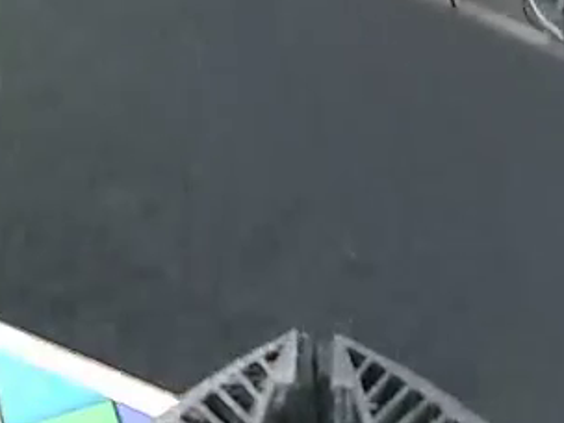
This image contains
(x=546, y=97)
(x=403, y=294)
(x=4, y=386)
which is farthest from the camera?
(x=546, y=97)

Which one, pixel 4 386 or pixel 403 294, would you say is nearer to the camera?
pixel 4 386

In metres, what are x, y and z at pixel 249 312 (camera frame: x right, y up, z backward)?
(-0.013, -0.040, -0.337)

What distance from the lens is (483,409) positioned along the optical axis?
328mm

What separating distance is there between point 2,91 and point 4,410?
142 millimetres

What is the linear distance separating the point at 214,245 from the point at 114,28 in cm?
12.4

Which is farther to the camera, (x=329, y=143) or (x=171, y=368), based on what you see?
(x=329, y=143)

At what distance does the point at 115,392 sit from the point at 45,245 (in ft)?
0.220

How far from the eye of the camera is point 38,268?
33.4 cm

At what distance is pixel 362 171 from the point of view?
0.382 meters

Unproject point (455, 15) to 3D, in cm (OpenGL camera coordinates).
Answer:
(9.3, 10.6, -44.7)

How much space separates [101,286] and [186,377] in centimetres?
4.9

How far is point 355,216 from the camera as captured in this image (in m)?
0.368

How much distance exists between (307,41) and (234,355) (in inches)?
6.72

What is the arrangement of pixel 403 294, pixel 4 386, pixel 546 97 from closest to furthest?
pixel 4 386
pixel 403 294
pixel 546 97

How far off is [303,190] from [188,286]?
2.70 inches

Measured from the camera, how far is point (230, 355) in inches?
12.83

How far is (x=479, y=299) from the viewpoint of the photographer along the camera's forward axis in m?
0.355

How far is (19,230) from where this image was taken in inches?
13.45

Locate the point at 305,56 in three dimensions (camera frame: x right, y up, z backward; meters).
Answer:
(0.011, 0.076, -0.414)

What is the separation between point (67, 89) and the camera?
1.251ft

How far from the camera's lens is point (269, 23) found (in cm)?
42.2

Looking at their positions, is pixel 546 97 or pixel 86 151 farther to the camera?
pixel 546 97
